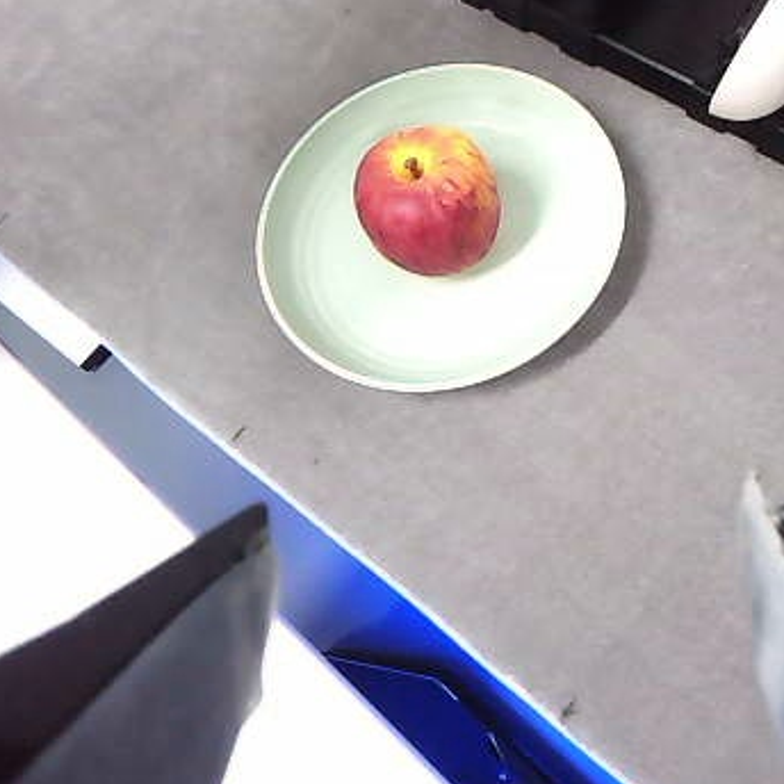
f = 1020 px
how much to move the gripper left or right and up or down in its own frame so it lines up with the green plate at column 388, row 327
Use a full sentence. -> Aligning the claw with the green plate at column 388, row 327 in the gripper frame takes 6.5cm to the left and 11.9cm down.
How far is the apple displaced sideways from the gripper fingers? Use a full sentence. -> To be in line with the apple, the fingertips should slide 4.0cm to the left.
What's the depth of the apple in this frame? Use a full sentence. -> The apple sits 49.2cm from the camera.
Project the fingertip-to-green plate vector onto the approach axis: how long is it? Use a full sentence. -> To be level with the green plate, the gripper must still advance 38.8cm.
